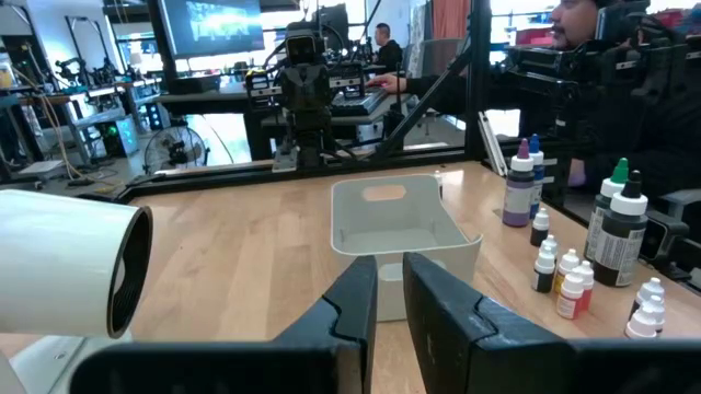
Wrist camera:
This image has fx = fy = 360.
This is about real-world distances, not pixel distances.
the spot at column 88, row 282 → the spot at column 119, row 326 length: 53 millimetres
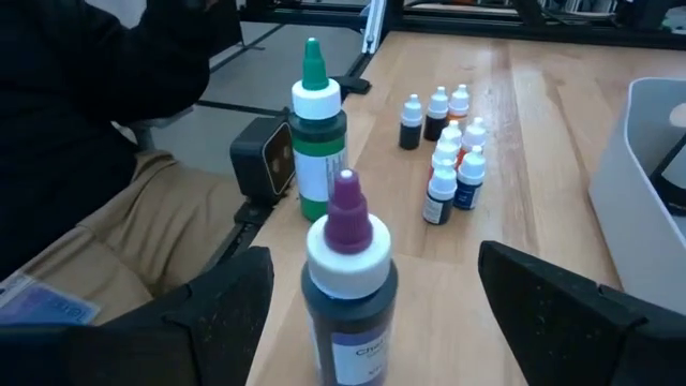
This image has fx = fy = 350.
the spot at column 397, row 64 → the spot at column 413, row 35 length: 125 millimetres
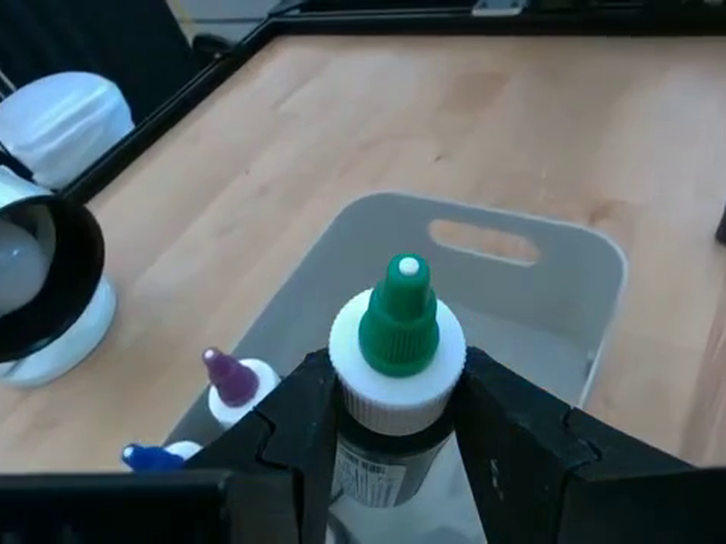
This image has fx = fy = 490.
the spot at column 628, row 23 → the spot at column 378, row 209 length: 342 millimetres
